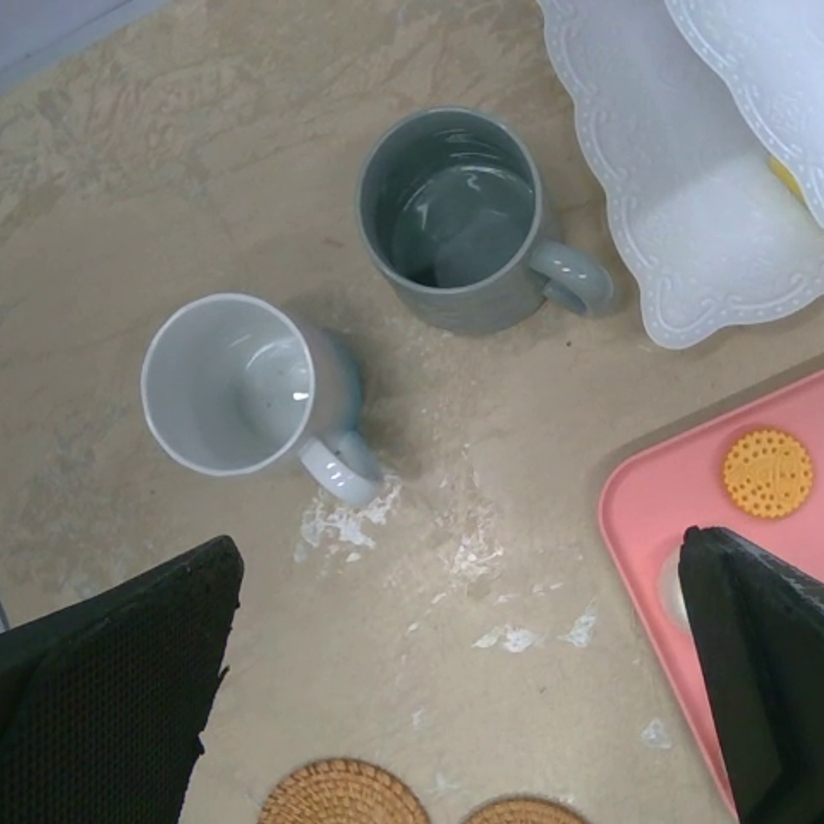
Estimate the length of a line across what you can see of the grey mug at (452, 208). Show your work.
Physical span ≈ 11.4 cm
Edges: (397, 123), (522, 316)
Span in the image = √((522 − 397)² + (316 − 123)²) = 230 px
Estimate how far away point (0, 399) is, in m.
0.46
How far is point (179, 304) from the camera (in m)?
0.45
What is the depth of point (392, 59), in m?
0.44
